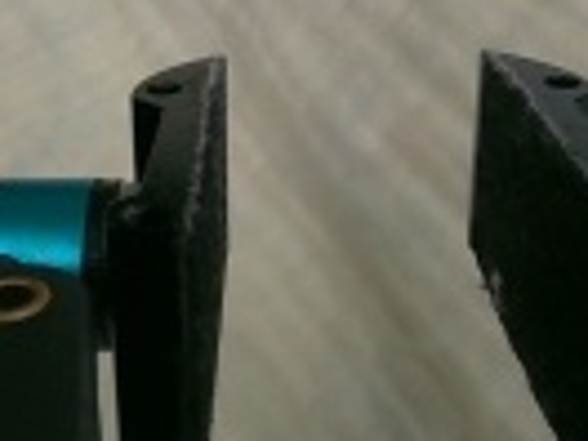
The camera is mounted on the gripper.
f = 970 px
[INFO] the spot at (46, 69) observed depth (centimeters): 18.4
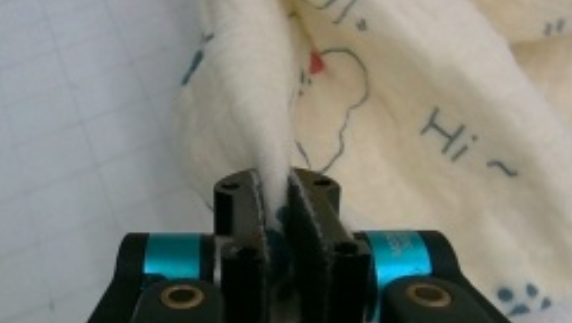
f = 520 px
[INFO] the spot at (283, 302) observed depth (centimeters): 9.0
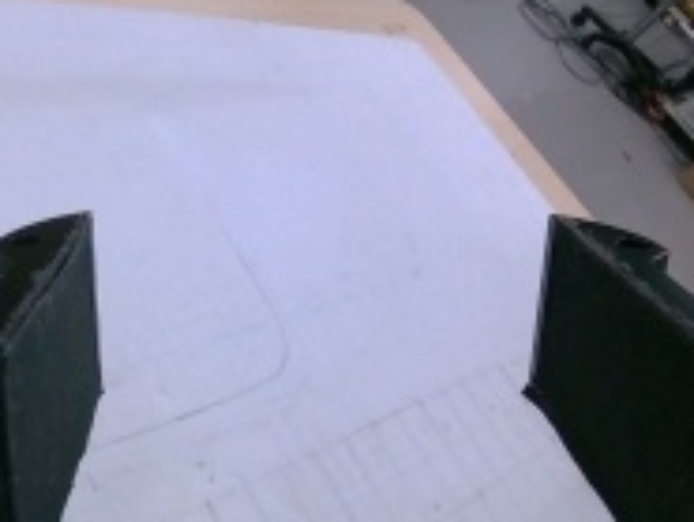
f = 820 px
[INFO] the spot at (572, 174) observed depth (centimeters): 256.3
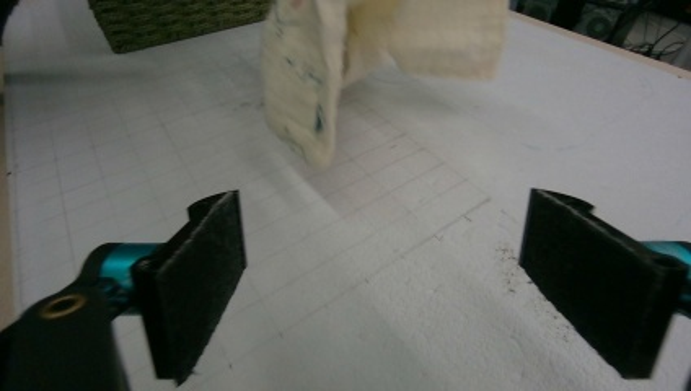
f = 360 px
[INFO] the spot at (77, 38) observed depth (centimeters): 39.2
